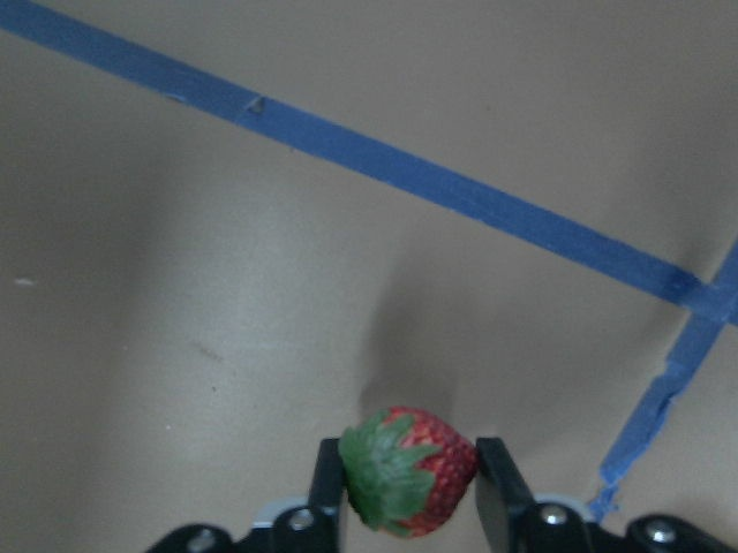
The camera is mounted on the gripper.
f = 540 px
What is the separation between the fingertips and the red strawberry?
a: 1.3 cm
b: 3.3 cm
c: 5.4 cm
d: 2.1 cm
b
